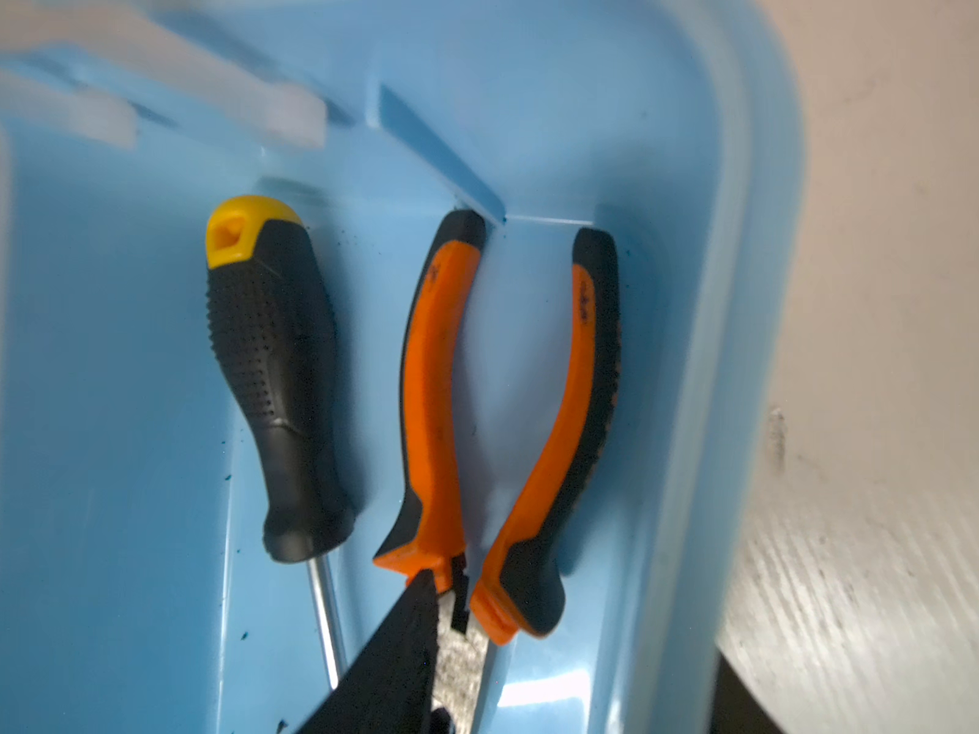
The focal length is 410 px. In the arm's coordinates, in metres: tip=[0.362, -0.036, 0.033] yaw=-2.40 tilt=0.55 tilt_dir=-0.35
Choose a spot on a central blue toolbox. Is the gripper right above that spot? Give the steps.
Central blue toolbox: pixel (121, 615)
Where the gripper would land: (523, 597)
Gap right in the picture ≈ -0.130 m
Gap up in the picture ≈ -0.023 m
Picture right, in the arm's axes = (cos(yaw), sin(yaw)) = (cos(-2.40), sin(-2.40)) = (-0.737, -0.675)
Picture up, in the arm's axes = (-sin(yaw), cos(yaw)) = (0.675, -0.737)
Move = gap right × picture right + gap up × picture up = -0.130 × (-0.737, -0.675) + (-0.023) × (0.675, -0.737) = (0.080, 0.105) m
New position = tip + move = (0.362, -0.036) + (0.080, 0.105) = (0.442, 0.069) m
Length of the move = √(0.080² + 0.105²) = 0.132 m
Lined up (within 0.02 m)? 0.132 ≥ 0.02, so no
